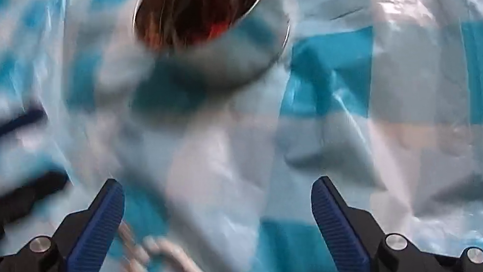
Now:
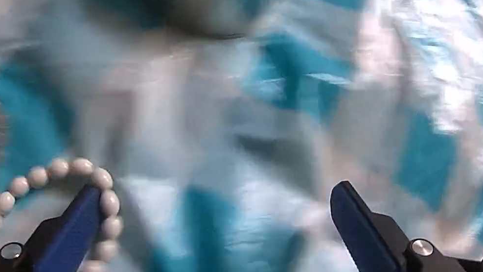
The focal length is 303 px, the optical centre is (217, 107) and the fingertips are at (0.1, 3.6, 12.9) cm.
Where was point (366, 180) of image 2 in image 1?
[436, 139]
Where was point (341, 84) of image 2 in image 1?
[372, 53]
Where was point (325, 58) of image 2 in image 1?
[347, 36]
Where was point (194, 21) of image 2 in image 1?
[224, 80]
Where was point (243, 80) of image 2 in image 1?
[279, 107]
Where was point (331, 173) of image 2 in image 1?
[390, 153]
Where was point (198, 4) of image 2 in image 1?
[218, 68]
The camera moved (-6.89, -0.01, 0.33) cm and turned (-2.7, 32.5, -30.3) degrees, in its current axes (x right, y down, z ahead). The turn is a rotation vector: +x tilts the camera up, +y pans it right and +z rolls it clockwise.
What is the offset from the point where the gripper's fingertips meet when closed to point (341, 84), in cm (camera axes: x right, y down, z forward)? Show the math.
Same point in image 1: (372, 53)
Lens distortion: significant, but it mostly cancels in the depth
Without the rotation = (372, 53) rotated by (2.7, -32.5, 30.3) degrees = (204, 80)
Shift in x = 204 - 341 = -137 px
Pixels from centre = 204 - 217 = -13 px
Depth = (focal length · move right - pixels from centre · move ahead) / shift = (303 · (-6.89) - (-13) · 0.33) / (-137) = (-2087.67 - (-4.29)) / (-137) = -2083.38 / (-137) = 15.2 cm
Right of the camera ≈ 6.7 cm
Down from the camera ≈ -1.2 cm
From the fingertips = (right, down, depth) - fingertips = (6.7, -1.2, 15.2) - (0.1, 3.6, 12.9) = (6.6, -4.8, 2.3) cm
Would the fingertips close on that exact spot? no
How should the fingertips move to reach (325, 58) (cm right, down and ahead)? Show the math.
Same point in image 1: (347, 36)
Lens distortion: significant, but it mostly cancels in the depth
Without the rotation = (347, 36) rotated by (2.7, -32.5, 30.3) degrees = (195, 55)
Shift in x = 195 - 325 = -130 px
Pixels from centre = 195 - 217 = -22 px
Depth = (focal length · move right - pixels from centre · move ahead) / shift = (303 · (-6.89) - (-22) · 0.33) / (-130) = (-2087.67 - (-7.26)) / (-130) = -2080.41 / (-130) = 16.0 cm
Right of the camera ≈ 6.0 cm
Down from the camera ≈ -2.7 cm
From the fingertips = (right, down, depth) - fingertips = (6.0, -2.7, 16.0) - (0.1, 3.6, 12.9) = (5.9, -6.3, 3.1) cm
Would the fingertips close on that exact spot? no
